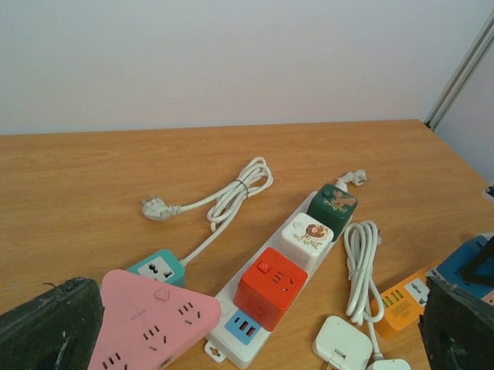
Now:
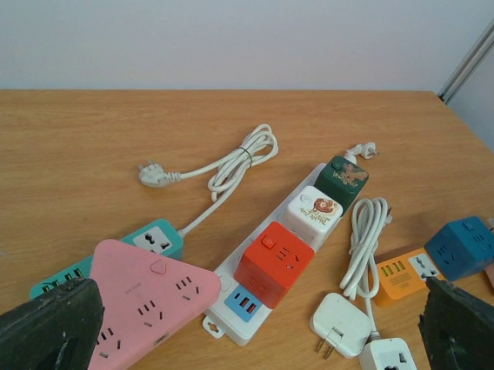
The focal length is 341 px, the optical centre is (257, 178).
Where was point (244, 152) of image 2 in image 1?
[241, 184]
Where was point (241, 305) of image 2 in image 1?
[241, 328]
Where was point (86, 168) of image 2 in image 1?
[93, 204]
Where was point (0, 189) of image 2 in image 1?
[13, 227]
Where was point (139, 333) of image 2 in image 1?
[145, 357]
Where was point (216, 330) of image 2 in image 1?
[218, 354]
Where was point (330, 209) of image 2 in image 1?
[322, 234]
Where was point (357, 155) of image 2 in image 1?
[348, 183]
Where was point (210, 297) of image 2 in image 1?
[211, 321]
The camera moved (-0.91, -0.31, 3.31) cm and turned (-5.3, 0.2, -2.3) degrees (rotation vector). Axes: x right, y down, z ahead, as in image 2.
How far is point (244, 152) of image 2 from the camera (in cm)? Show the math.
Same point in image 1: (241, 184)
Lens distortion: small
Without the rotation = (241, 184) rotated by (5.3, -0.2, 2.3) degrees = (240, 152)
Disparity in x = 240 - 244 = -4 px, too small to triangulate
Estimated depth ~ 51.9 cm
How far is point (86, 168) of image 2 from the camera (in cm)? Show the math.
Same point in image 1: (93, 204)
Lens distortion: small
Without the rotation = (93, 204) rotated by (5.3, -0.2, 2.3) degrees = (92, 166)
Disparity in x = 92 - 86 = 6 px, too small to triangulate
Estimated depth ~ 48.2 cm
